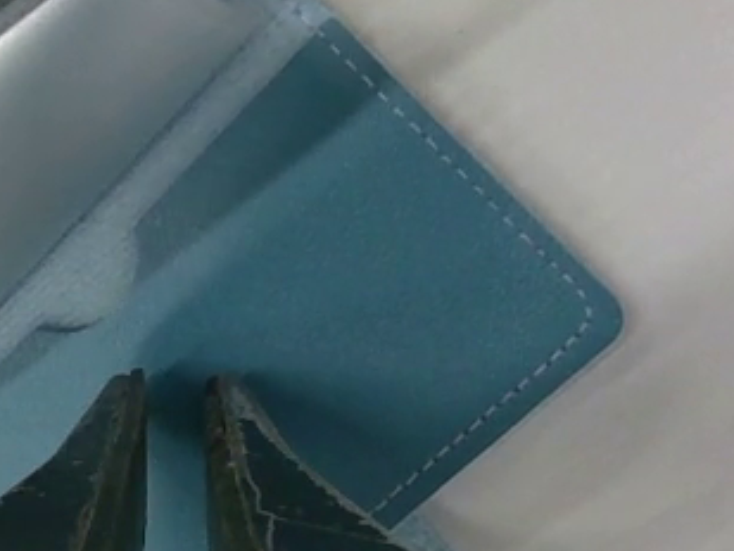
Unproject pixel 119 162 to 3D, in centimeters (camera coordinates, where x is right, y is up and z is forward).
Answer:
(-3.6, 1.6, 14.5)

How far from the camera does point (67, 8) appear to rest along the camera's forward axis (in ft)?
0.420

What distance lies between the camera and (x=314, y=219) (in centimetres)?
14.6

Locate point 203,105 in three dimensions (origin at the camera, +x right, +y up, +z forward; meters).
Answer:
(-0.024, 0.024, 0.145)

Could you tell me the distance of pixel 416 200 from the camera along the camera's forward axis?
146 millimetres

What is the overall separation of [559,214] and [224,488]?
65 millimetres

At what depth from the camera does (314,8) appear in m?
0.145

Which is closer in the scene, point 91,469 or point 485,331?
point 91,469

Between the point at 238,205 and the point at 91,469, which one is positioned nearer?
the point at 91,469

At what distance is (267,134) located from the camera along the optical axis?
14.5 cm

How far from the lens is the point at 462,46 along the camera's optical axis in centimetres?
14.5

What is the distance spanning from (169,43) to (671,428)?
8.7cm

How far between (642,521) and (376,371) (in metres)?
0.043

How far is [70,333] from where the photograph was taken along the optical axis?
150 millimetres

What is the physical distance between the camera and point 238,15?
143 mm

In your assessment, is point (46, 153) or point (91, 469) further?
point (46, 153)

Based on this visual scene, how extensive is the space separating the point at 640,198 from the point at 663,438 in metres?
0.034

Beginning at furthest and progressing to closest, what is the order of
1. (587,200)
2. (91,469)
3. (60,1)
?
(587,200) → (60,1) → (91,469)

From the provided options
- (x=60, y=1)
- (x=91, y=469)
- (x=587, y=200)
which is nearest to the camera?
(x=91, y=469)

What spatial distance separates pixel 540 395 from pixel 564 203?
0.089 feet

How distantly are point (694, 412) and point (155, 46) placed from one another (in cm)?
9.0

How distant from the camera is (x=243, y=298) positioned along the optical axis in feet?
0.485

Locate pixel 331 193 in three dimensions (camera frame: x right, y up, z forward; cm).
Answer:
(-0.6, 1.2, 14.6)
